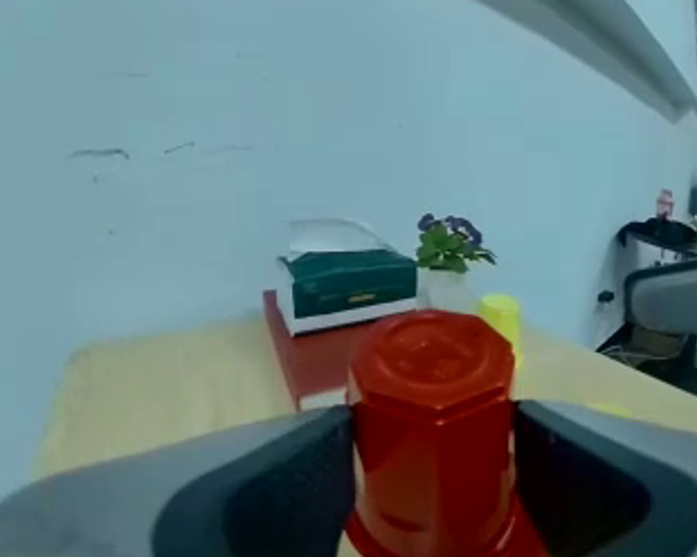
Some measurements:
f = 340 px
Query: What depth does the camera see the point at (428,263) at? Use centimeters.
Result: 48.0
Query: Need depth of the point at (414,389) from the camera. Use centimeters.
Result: 9.9
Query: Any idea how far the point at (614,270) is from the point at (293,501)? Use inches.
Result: 65.5
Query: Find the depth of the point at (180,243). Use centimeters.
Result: 45.8
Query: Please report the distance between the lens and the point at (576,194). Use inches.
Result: 35.2
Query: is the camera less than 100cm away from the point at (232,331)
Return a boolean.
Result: true
